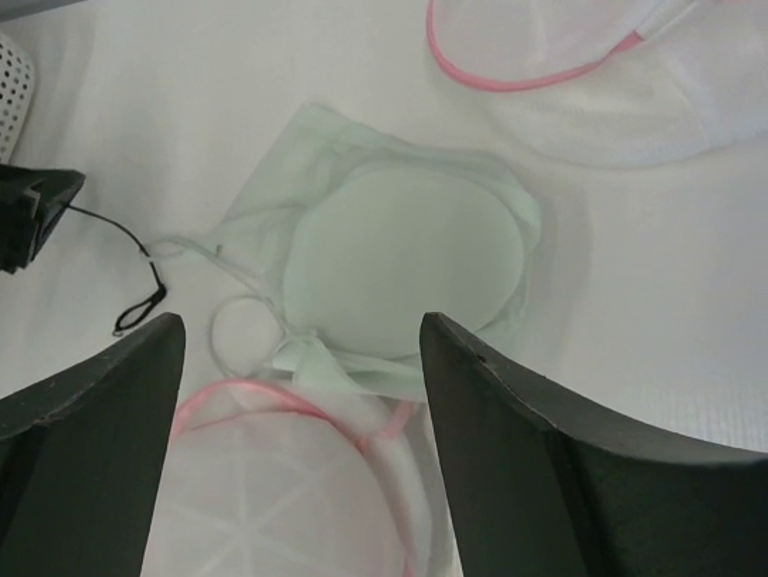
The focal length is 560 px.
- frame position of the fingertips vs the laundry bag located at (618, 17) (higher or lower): lower
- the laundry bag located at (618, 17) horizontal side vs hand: right
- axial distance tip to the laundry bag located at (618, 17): 147 mm
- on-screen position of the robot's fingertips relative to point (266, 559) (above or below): above
